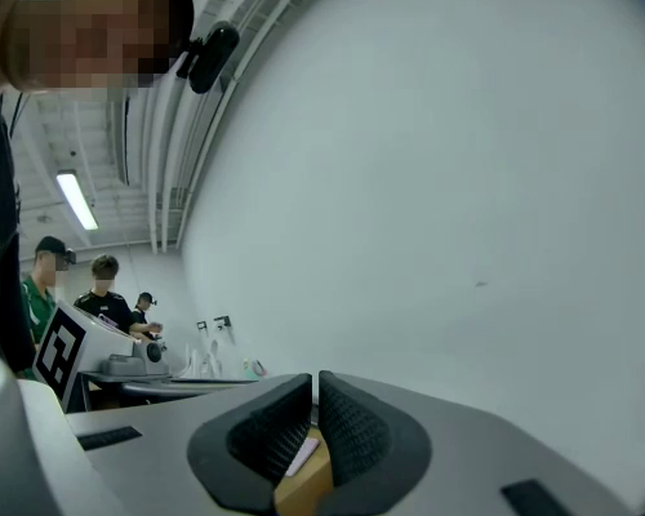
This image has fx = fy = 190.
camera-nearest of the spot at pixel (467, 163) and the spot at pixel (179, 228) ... the spot at pixel (467, 163)
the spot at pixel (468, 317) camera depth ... 38.4 cm
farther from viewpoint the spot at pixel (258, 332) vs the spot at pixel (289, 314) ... the spot at pixel (258, 332)
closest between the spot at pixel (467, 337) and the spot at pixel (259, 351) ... the spot at pixel (467, 337)
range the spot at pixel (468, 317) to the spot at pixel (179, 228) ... 343.8 cm
